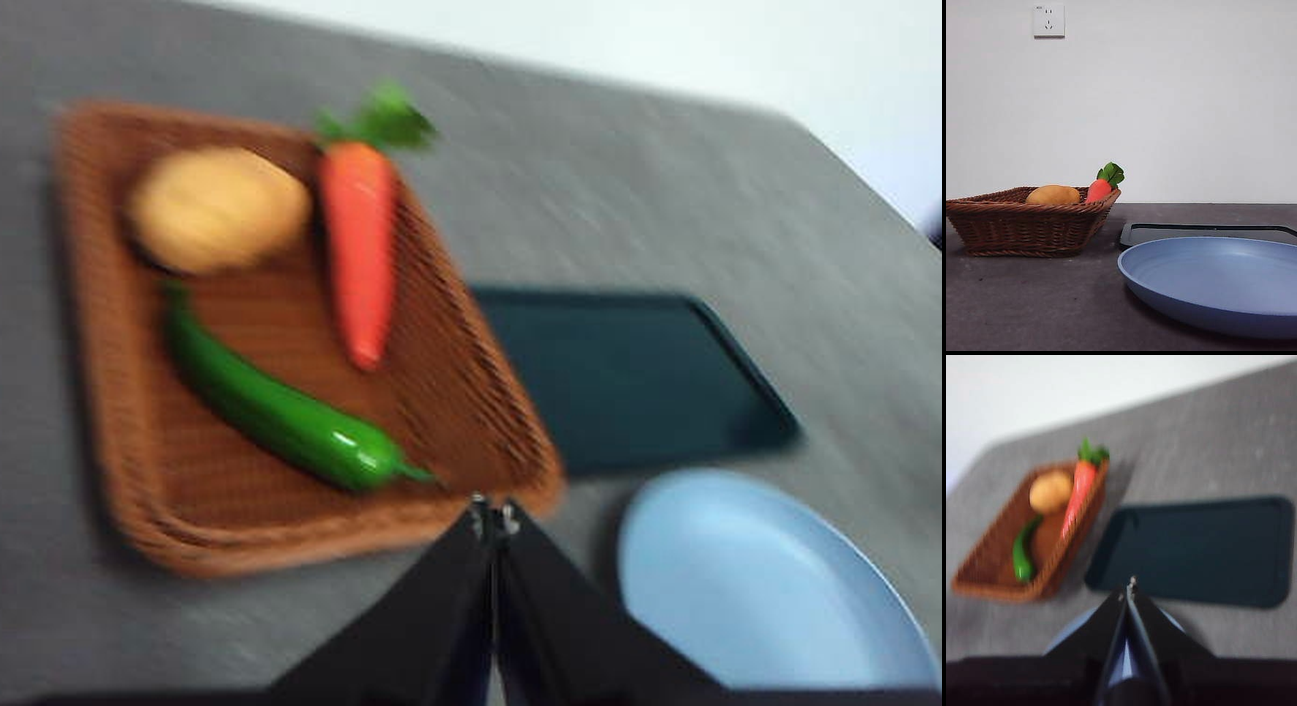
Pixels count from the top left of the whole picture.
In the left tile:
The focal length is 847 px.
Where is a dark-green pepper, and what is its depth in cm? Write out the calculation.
Location: (277, 411)
Opposite edges: (165, 324), (383, 484)
Size in the image = √((383 - 165)² + (484 - 324)²) = 270 px
Real size ≈ 13.2 cm
Depth = focal length · real size / size in the image = 847 · 13.2 / 270 = 41.4 cm
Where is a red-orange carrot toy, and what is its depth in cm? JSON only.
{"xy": [359, 249], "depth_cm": 47.6}
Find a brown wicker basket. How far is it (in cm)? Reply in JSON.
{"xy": [116, 449], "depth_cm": 31.0}
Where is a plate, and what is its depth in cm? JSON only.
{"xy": [761, 587], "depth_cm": 49.4}
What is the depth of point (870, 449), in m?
0.655
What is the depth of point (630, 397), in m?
0.568
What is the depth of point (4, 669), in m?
0.302
